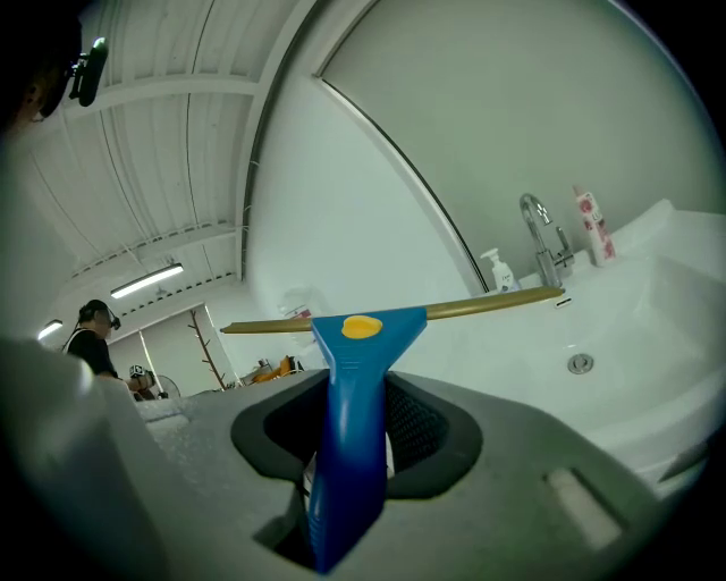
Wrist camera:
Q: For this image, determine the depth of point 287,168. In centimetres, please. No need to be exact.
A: approx. 106 cm
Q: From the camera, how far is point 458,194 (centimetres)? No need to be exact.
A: approx. 59 cm
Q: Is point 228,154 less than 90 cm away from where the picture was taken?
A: no
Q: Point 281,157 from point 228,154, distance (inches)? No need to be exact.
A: approx. 31 in
